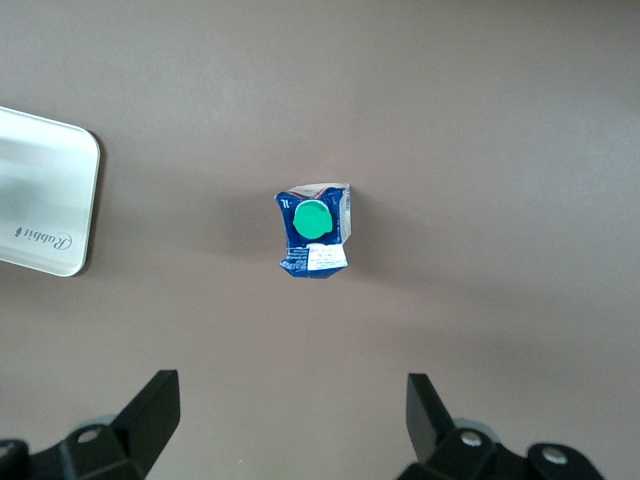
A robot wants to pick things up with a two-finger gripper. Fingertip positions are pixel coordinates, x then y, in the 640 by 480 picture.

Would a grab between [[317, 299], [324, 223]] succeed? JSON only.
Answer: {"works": false, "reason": "finger_hits_object"}

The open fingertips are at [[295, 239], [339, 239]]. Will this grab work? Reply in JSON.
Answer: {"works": false, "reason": "too_narrow"}

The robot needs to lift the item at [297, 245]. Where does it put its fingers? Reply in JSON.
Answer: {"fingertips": [[278, 236], [354, 230]]}

